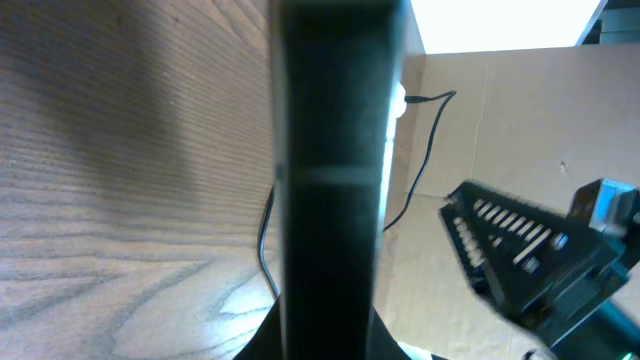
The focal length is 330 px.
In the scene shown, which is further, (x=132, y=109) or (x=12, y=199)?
(x=132, y=109)

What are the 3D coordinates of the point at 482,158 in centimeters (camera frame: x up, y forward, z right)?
(5.8, 84.5, 41.7)

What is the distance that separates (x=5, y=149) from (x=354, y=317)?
0.559 feet

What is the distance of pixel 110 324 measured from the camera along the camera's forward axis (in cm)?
19.4

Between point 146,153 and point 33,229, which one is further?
point 146,153

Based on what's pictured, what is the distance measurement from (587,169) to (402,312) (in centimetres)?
56.9

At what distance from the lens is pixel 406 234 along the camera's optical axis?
0.914 meters

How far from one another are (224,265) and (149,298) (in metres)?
0.071

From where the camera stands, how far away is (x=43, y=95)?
14.9 cm

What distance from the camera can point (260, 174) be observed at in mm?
309

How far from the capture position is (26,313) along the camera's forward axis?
15.6 centimetres

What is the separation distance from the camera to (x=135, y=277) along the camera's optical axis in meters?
0.205

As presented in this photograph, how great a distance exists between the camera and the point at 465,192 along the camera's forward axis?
0.718ft

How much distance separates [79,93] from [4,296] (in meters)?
0.101

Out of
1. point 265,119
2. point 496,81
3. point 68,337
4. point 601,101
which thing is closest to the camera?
point 68,337

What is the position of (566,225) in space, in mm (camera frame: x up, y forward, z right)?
(-26, 185, 140)

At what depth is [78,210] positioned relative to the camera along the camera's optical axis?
0.169 meters
